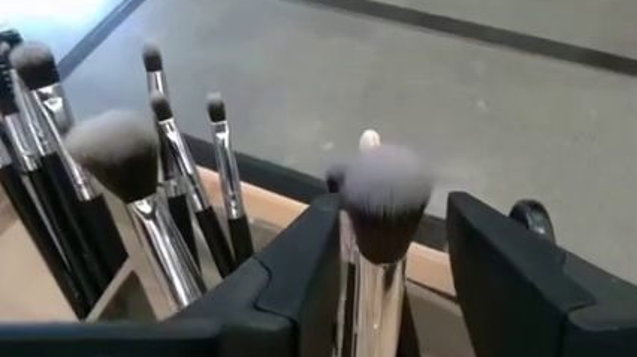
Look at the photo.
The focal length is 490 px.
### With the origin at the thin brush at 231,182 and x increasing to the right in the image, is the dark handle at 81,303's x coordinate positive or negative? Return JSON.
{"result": "negative"}

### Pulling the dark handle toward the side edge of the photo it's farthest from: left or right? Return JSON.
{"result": "right"}

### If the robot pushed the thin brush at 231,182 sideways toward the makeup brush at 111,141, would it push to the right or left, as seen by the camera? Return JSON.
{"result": "left"}

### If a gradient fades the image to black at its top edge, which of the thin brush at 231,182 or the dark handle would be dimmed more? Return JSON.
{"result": "the thin brush"}

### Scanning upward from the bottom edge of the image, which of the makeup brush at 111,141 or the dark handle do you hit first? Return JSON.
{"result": "the dark handle"}

